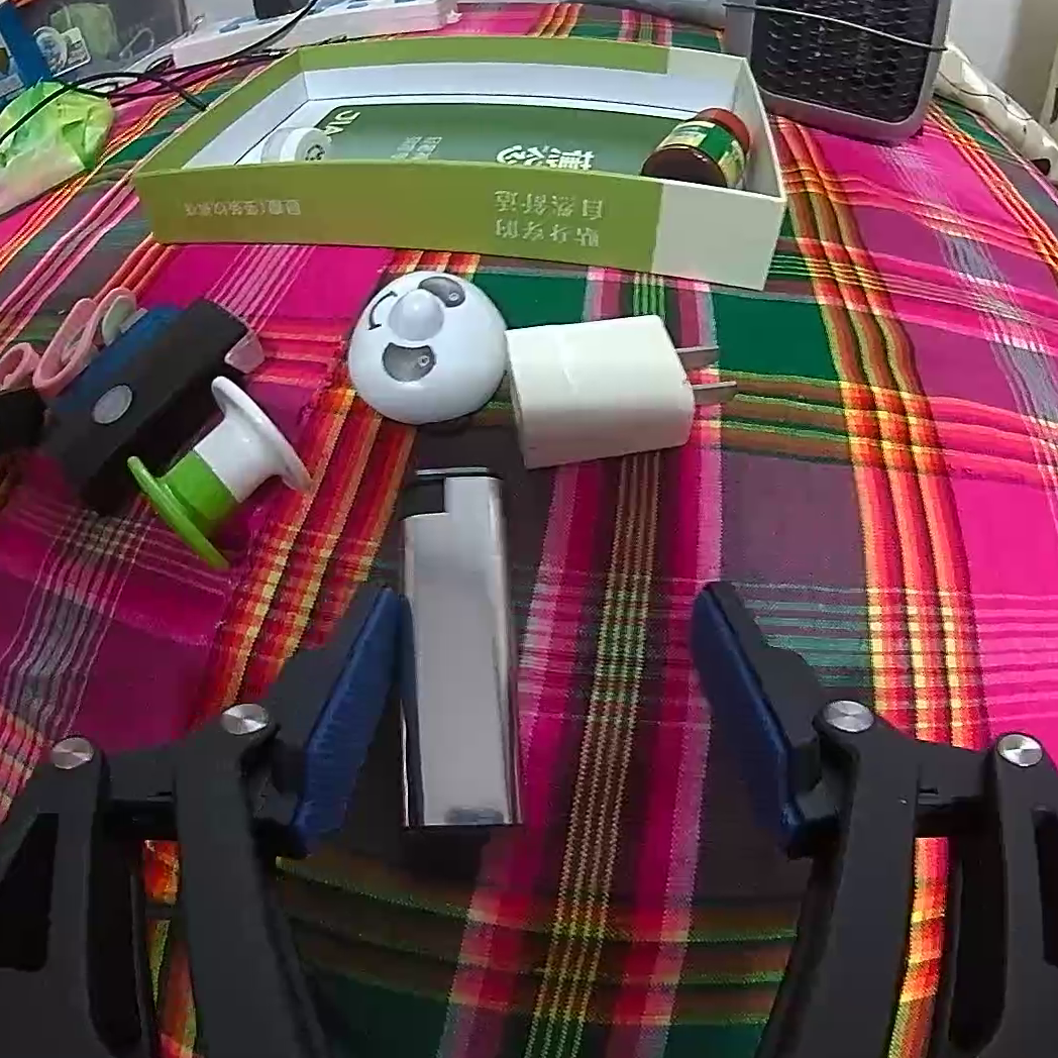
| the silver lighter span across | 19 mm. |
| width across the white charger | 41 mm. |
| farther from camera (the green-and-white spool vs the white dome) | The white dome. |
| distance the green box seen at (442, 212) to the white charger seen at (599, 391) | 91 mm. |
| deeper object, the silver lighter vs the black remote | The black remote. |
